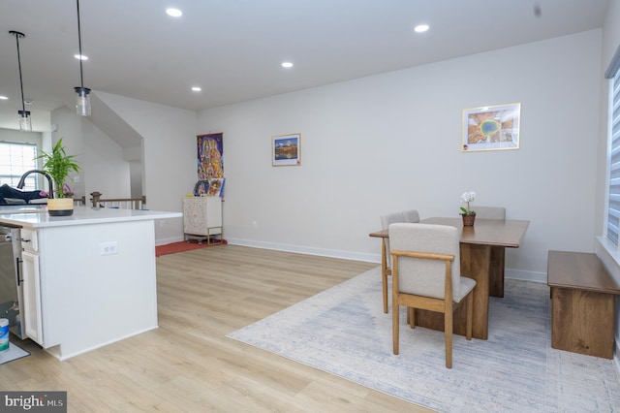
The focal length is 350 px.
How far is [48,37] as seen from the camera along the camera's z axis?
358 cm

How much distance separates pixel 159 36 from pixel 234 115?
117 inches

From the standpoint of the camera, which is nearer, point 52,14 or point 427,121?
point 52,14

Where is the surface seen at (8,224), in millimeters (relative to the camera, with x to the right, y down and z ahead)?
(-2159, 128, 2469)

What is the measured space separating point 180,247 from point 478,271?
17.1 feet

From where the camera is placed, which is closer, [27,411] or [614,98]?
[27,411]

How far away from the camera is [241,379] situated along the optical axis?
2.03 meters

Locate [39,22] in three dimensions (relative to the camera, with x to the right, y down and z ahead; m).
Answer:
(-2.57, -1.75, 3.28)

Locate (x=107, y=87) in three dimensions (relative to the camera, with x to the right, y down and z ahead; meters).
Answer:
(-3.21, -1.88, 5.46)

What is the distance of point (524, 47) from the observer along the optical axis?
387 centimetres

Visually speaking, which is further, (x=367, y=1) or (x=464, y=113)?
(x=464, y=113)

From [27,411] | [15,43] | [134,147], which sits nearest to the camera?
[27,411]

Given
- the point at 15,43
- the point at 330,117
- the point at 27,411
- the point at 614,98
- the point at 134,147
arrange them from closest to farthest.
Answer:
the point at 27,411 < the point at 614,98 < the point at 15,43 < the point at 330,117 < the point at 134,147

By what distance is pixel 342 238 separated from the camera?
5.33m

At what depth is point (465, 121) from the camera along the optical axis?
424 centimetres

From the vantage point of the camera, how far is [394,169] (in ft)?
15.7

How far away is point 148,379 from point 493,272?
3.10 metres

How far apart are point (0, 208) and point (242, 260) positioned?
9.45ft

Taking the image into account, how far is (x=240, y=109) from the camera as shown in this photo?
255 inches

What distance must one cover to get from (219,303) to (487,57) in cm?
409

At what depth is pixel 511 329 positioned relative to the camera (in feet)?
8.73

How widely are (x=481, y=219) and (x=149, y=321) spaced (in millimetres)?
3349

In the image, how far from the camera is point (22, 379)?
202 centimetres
